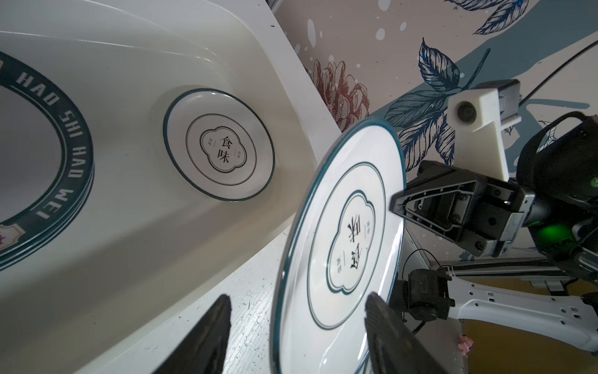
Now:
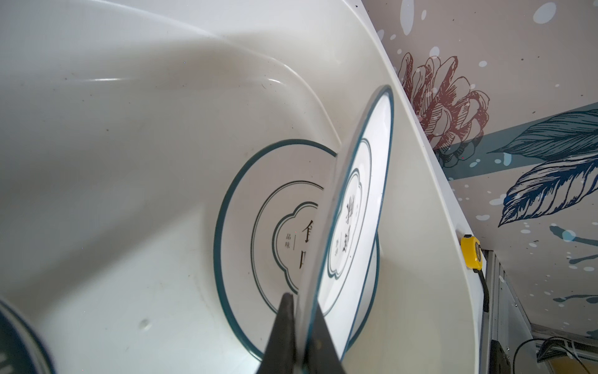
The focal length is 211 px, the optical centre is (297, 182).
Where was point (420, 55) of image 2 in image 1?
[324, 61]
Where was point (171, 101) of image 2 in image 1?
[142, 60]
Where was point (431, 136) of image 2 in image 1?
[340, 119]
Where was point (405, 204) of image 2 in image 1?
[286, 131]
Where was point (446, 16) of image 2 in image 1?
[333, 35]
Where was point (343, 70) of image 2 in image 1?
[245, 54]
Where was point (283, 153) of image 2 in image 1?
[209, 97]
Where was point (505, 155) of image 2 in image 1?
hidden
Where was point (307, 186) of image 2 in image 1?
[225, 117]
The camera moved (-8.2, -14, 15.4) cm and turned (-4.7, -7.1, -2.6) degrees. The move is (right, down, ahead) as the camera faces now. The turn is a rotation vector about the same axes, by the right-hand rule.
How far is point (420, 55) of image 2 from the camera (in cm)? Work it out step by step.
Same point in image 1: (324, 61)
Lens distortion: small, but non-square pixels can throw off triangulation
Estimated depth ~ 43.5 cm
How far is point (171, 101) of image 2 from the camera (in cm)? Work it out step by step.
Same point in image 1: (142, 60)
Lens distortion: small, but non-square pixels can throw off triangulation
Estimated depth ~ 15.3 cm
